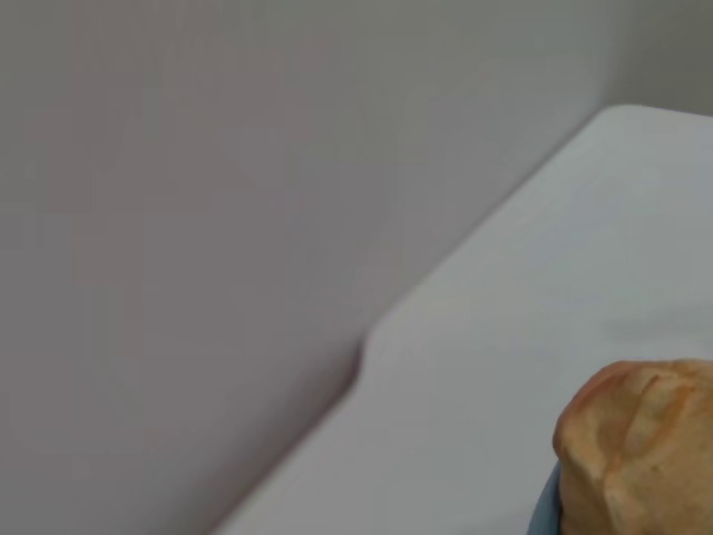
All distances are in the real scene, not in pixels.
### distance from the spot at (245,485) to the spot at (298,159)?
roughly 0.190 m

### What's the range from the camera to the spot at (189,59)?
roughly 0.288 m

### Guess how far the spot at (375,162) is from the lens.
roughly 0.405 m

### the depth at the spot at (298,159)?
roughly 0.355 m

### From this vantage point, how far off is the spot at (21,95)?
roughly 0.240 m

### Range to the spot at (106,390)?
roughly 0.304 m

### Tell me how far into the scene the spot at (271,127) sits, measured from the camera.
roughly 0.334 m

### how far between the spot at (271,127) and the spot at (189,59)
roughly 0.057 m

